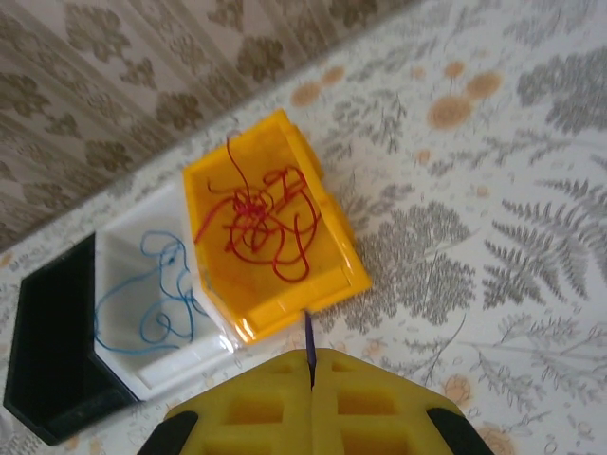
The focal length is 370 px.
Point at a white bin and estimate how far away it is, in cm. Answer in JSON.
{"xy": [175, 365], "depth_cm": 32.8}
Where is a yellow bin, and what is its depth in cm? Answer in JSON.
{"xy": [346, 281], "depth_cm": 29.5}
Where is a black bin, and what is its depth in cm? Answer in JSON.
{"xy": [47, 346], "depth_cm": 40.3}
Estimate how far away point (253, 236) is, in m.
0.383
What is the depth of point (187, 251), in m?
0.329
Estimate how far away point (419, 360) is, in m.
0.281
